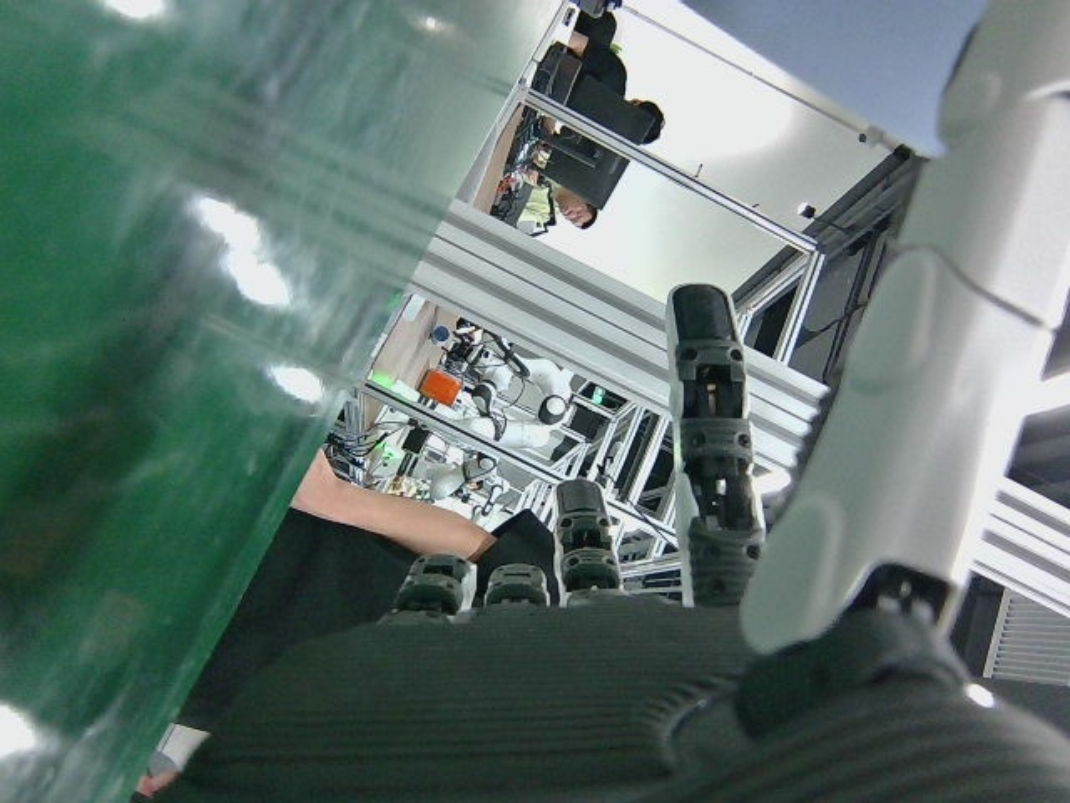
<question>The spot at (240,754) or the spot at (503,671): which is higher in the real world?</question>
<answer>The spot at (503,671).</answer>
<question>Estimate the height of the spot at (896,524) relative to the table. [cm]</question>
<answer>Roughly 7.7 cm.</answer>
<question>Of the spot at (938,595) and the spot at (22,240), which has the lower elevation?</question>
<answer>The spot at (22,240).</answer>
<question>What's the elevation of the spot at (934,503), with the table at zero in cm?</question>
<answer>Roughly 7.9 cm.</answer>
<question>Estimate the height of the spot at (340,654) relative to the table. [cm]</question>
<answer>Roughly 3.8 cm.</answer>
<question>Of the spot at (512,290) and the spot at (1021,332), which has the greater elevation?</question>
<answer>The spot at (1021,332).</answer>
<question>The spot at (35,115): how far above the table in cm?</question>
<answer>Roughly 0.0 cm.</answer>
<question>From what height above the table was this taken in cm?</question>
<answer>Roughly 3.8 cm.</answer>
